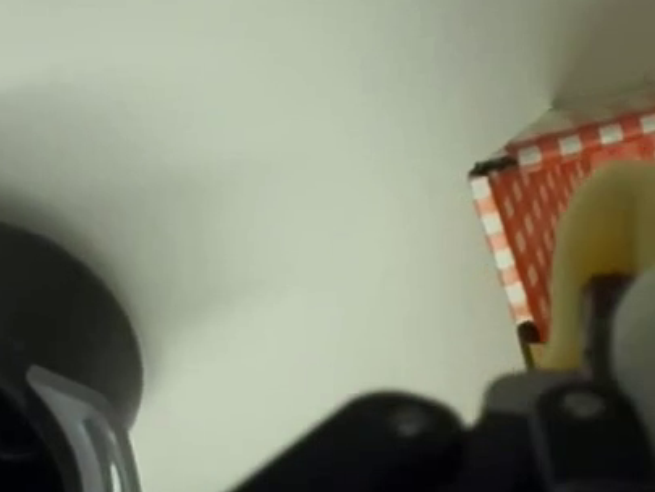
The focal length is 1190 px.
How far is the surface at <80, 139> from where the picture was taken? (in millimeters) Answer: 421 mm
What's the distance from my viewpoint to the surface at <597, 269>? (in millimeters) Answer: 173 mm
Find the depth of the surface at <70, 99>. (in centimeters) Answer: 41.5 cm
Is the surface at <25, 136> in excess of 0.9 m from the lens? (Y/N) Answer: N
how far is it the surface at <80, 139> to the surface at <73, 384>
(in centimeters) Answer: 9.7 cm
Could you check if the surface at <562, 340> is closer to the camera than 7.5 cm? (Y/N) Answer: N
